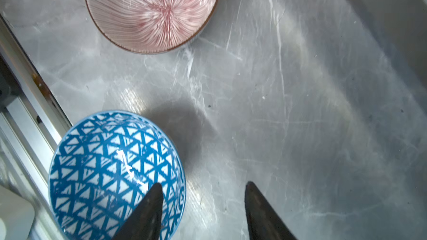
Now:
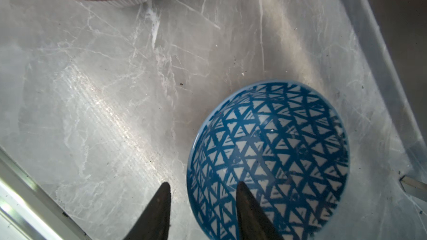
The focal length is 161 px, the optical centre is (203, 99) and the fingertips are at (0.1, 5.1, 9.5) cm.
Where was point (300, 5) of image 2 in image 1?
[319, 34]
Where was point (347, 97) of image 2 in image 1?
[382, 121]
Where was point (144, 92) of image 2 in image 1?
[180, 112]
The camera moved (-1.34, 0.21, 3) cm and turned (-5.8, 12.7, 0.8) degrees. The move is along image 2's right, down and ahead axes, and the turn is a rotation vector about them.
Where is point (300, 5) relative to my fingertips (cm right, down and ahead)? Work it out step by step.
Same point in image 1: (319, 34)
Lens distortion: small
Without the rotation = (319, 34) rotated by (5.8, -12.7, -0.8) degrees = (274, 22)
Parallax in x = 274 - 300 = -26 px
Pixels from centre = 274 - 203 = 71 px
Depth = (focal length * move right - pixels from centre * move ahead) / parallax = (161 * (-1.34) - 71 * 3) / (-26) = (-215.74 - 213) / (-26) = -428.74 / (-26) = 16.5 cm
Right of the camera ≈ 9.9 cm
Down from the camera ≈ -9.0 cm
Offset = (right, down, depth) - fingertips = (9.9, -9.0, 16.5) - (0.1, 5.1, 9.5) = (9.8, -14.1, 7.0) cm
Is that point where the fingertips would close? no
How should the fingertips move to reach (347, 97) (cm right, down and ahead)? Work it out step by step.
Same point in image 1: (382, 121)
Lens distortion: small
Without the rotation = (382, 121) rotated by (5.8, -12.7, -0.8) degrees = (316, 100)
Parallax in x = 316 - 347 = -31 px
Pixels from centre = 316 - 203 = 113 px
Depth = (focal length * move right - pixels from centre * move ahead) / parallax = (161 * (-1.34) - 113 * 3) / (-31) = (-215.74 - 339) / (-31) = -554.74 / (-31) = 17.9 cm
Right of the camera = (x - centre x) * depth / focal length = (347 - 203) * 17.9 / 161 = 16.0 cm
Down from the camera = (y - centre y) * depth / focal length = (97 - 99) * 17.9 / 161 = -0.2 cm
Offset = (right, down, depth) - fingertips = (16.0, -0.2, 17.9) - (0.1, 5.1, 9.5) = (15.9, -5.3, 8.4) cm
Is that point where the fingertips would close? no
